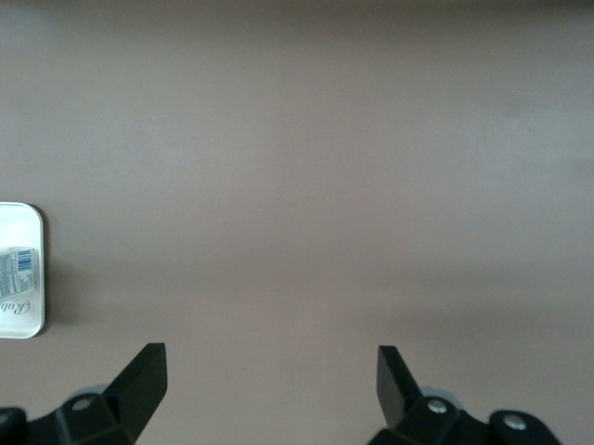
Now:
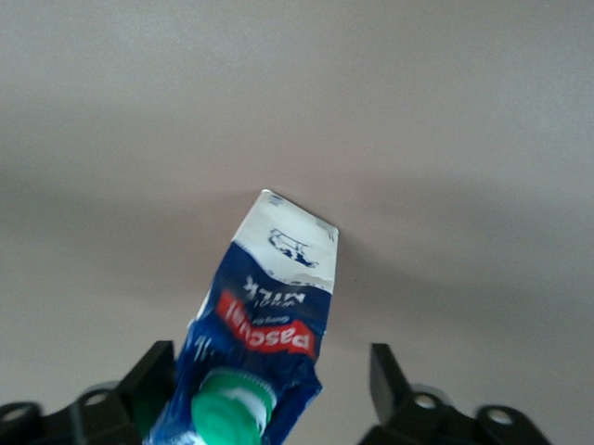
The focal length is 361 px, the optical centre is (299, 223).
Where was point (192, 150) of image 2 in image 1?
[211, 209]
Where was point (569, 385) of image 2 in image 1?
[456, 303]
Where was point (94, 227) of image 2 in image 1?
[159, 265]
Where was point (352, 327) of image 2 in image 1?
[320, 295]
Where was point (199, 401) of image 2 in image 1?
moved
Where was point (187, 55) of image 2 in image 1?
[203, 161]
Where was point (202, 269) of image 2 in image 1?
[225, 277]
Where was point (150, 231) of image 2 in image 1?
[192, 260]
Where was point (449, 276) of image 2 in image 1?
[365, 250]
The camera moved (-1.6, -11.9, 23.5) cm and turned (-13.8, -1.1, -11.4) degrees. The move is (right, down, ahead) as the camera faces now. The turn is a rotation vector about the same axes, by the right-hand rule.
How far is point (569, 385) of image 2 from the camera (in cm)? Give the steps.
Match in image 1: (456, 303)
Lens distortion: small
Corrected for the turn = (456, 303) rotated by (13.8, 1.1, 11.4) degrees = (449, 245)
Shift in y = 245 − 385 = -140 px
Pixels from centre = 245 − 223 = 22 px
Depth = (focal length × move down − pixels from centre × move ahead) / shift = (361 × (-11.9) − 22 × 23.5) / (-140) = (-4295.9 − 517) / (-140) = -4812.9 / (-140) = 34.4 cm
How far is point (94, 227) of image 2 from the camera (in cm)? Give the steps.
Match in image 1: (159, 265)
Lens distortion: small
Corrected for the turn = (159, 265) rotated by (13.8, 1.1, 11.4) degrees = (169, 150)
Shift in y = 150 − 227 = -77 px
Pixels from centre = 150 − 223 = -73 px
Depth = (focal length × move down − pixels from centre × move ahead) / shift = (361 × (-11.9) − (-73) × 23.5) / (-77) = (-4295.9 − (-1715.5)) / (-77) = -2580.4 / (-77) = 33.5 cm
